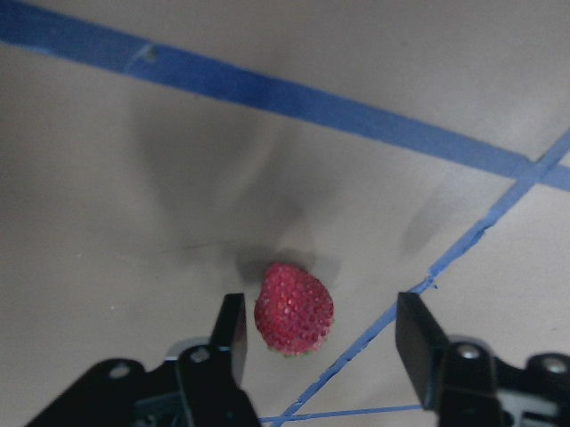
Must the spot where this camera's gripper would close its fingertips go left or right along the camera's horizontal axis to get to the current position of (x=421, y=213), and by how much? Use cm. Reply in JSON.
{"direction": "right", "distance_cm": 3.7}

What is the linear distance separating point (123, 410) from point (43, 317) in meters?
0.078

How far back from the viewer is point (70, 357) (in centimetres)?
17.4

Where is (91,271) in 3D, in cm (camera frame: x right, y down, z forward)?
(-6.7, 2.0, 13.9)

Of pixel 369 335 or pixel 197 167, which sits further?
pixel 369 335

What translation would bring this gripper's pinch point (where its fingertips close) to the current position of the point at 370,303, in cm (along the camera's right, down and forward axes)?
(2.6, 0.5, 3.8)

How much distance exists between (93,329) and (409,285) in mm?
136

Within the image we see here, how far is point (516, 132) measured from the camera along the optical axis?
0.443 feet

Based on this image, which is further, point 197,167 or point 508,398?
point 197,167

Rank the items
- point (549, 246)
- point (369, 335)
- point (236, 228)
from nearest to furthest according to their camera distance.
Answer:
point (236, 228)
point (549, 246)
point (369, 335)

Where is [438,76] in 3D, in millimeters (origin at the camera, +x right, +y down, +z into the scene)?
(40, -37, 113)

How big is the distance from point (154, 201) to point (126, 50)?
0.150 ft

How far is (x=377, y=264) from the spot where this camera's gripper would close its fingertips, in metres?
0.033

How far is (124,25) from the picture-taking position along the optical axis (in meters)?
0.087

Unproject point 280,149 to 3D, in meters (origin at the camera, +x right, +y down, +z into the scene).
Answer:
(-0.003, -0.018, 0.119)

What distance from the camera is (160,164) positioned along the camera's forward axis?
0.374ft

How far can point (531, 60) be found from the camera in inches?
4.57

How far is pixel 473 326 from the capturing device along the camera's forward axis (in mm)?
244

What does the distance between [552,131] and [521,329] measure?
0.175 meters

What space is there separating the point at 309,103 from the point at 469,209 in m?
0.085

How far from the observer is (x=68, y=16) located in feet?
0.274

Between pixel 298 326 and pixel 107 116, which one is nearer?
pixel 107 116

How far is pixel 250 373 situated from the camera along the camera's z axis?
0.225 metres

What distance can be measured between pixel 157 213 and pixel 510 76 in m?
0.111

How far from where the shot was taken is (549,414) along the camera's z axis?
0.094 m

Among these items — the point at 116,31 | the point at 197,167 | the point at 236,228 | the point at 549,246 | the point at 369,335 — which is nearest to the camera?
the point at 116,31

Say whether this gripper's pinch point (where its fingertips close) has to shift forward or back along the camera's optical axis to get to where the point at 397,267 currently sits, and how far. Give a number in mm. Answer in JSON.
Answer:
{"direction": "forward", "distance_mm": 20}
